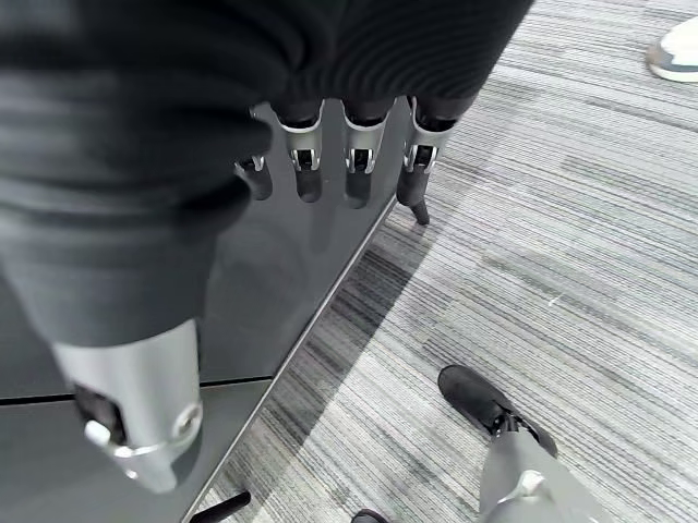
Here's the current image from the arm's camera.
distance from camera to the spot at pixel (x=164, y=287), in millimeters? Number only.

61

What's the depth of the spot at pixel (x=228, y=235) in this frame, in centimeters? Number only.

28.7

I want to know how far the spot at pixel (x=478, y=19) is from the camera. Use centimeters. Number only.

6.7

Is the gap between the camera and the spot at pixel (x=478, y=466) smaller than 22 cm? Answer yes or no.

no

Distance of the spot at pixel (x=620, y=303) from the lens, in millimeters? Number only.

529

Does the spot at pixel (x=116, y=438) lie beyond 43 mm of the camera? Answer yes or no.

yes

